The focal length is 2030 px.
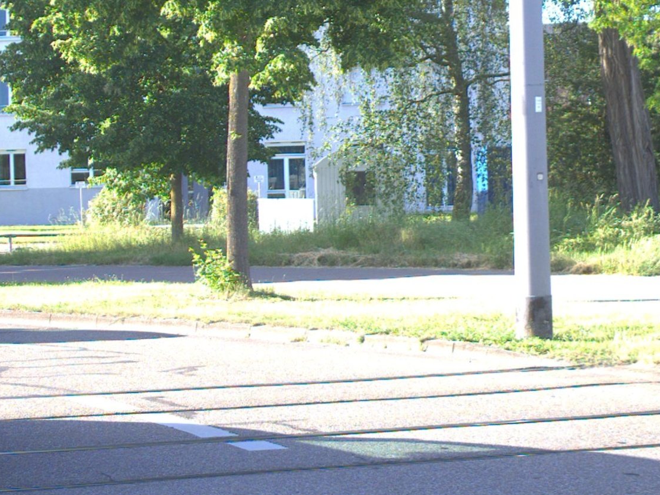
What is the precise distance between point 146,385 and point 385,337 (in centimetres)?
436

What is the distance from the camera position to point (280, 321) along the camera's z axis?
70.2 ft

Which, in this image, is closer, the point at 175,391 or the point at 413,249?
the point at 175,391

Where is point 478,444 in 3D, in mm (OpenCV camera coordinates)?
(868, 1146, 11911)

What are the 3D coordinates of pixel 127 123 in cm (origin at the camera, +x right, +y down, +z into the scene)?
(-418, -254, 4188)

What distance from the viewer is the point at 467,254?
1255 inches

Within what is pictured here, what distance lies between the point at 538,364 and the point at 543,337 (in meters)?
1.57

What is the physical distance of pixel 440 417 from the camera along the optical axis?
13.3 m

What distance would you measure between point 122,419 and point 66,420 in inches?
14.4

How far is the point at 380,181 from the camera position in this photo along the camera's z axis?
48.3 meters

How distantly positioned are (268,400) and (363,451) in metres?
3.02

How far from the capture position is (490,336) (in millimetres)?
18827

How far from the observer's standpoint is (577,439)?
12.2 meters

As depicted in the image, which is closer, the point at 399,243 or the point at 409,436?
the point at 409,436

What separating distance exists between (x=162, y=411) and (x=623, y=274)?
15.9 meters

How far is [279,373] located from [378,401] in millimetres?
2295

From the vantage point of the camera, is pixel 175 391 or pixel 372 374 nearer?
pixel 175 391

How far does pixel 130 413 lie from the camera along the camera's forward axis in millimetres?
13944

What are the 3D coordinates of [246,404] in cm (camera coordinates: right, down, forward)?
(-59, 110, 1429)

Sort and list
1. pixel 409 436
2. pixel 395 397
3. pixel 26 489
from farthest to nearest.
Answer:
pixel 395 397 → pixel 409 436 → pixel 26 489

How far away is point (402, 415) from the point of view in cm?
1351

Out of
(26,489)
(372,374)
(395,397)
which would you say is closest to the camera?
(26,489)

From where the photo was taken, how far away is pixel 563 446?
11.9 meters
